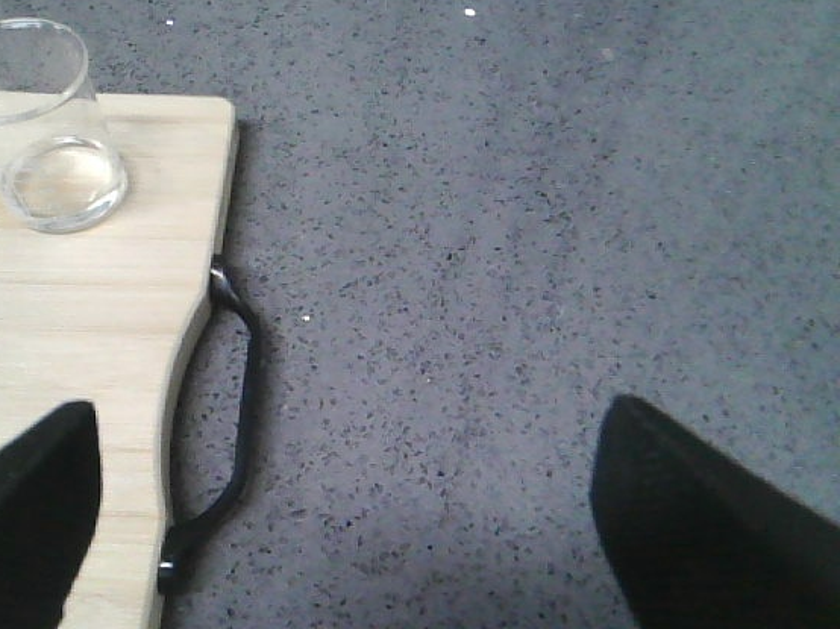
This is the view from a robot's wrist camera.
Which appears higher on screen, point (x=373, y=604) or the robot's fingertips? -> In the picture, the robot's fingertips appear higher than point (x=373, y=604).
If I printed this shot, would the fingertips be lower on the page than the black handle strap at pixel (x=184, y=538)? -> No.
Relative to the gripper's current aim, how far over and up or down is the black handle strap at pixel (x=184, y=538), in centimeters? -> That's 5.0 cm to the left and 8.0 cm down.
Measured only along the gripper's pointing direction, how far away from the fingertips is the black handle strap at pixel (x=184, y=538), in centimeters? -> Roughly 7.1 cm.
